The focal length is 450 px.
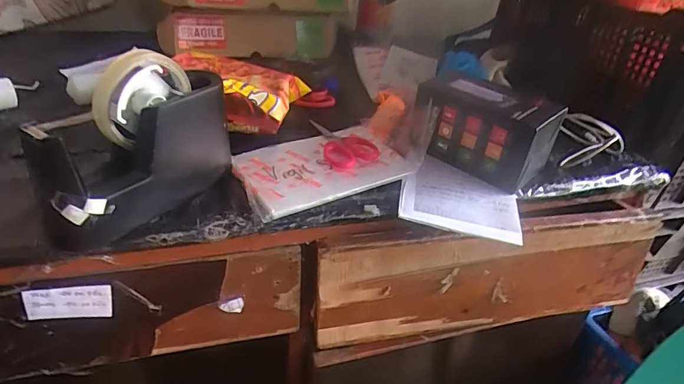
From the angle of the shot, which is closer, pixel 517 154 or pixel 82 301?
pixel 82 301

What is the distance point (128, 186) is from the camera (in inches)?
14.65

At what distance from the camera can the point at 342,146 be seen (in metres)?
0.523

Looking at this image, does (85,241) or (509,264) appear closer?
(85,241)

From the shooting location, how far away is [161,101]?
37.6 centimetres

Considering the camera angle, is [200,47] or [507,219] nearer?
[507,219]

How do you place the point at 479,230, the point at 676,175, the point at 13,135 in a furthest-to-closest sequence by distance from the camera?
the point at 676,175, the point at 13,135, the point at 479,230

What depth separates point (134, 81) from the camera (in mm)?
366

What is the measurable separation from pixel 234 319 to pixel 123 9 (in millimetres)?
660

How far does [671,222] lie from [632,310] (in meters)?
0.160

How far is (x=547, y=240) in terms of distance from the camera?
1.672 feet

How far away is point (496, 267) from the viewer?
50.4 centimetres

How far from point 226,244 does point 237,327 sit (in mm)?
105

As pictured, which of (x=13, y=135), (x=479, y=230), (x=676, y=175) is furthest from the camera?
(x=676, y=175)

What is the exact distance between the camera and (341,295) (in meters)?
0.475

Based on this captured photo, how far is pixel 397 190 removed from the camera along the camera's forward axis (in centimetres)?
48.2

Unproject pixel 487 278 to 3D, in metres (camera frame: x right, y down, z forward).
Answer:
(0.167, 0.099, 0.509)

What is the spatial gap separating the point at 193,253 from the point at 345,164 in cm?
18.6

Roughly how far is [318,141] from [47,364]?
1.167ft

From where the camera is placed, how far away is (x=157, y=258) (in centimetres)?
40.3

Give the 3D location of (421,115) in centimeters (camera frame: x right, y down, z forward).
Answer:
(9.7, -9.3, 54.0)

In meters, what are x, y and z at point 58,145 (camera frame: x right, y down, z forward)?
(-0.202, -0.033, 0.317)

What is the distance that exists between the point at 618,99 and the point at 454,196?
0.434m
